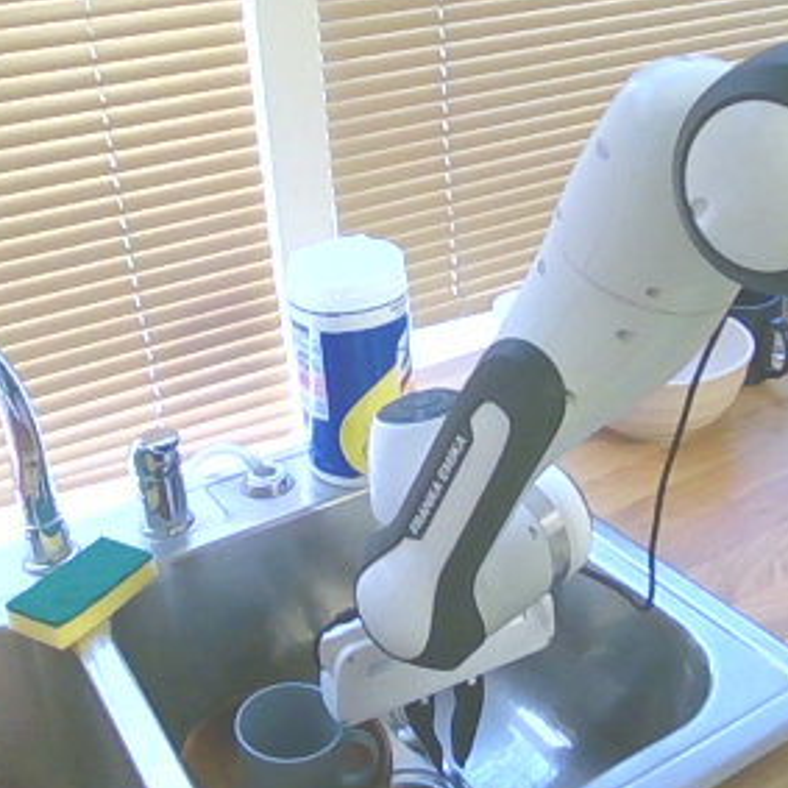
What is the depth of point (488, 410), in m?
0.620
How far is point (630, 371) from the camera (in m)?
0.599
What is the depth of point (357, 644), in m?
0.835
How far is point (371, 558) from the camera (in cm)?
70.5
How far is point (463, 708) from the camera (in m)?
0.912
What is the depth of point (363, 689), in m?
0.849
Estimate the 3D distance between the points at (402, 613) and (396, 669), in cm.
19.5
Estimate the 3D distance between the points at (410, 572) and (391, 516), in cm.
12.8
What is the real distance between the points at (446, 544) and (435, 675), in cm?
26.5
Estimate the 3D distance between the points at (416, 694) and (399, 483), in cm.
20.0
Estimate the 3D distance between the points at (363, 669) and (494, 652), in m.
0.117
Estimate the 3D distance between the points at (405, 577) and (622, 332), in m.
0.214
